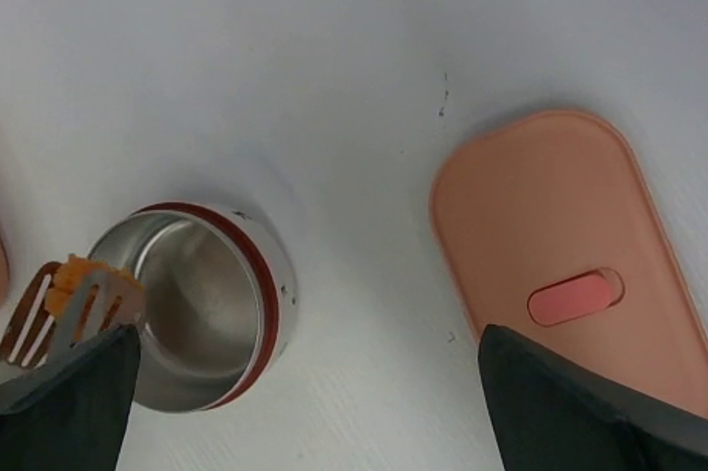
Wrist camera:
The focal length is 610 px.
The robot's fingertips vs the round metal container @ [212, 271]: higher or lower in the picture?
lower
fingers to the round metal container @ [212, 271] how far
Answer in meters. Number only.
0.219
